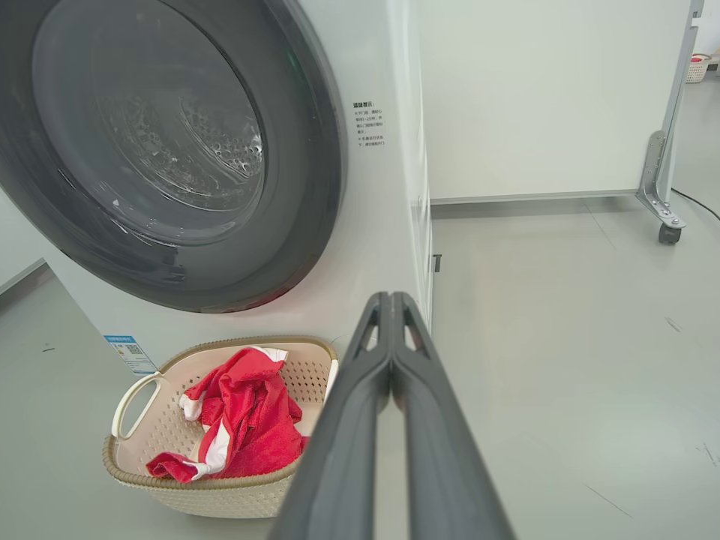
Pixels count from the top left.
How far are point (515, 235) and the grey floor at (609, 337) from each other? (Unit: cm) 43.8 centimetres
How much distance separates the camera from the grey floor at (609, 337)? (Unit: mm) 657 millimetres
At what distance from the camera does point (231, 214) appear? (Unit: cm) 50.4 centimetres
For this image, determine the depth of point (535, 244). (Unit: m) 0.973 metres
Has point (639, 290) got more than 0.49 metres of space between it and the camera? yes
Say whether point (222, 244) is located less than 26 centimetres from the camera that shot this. no
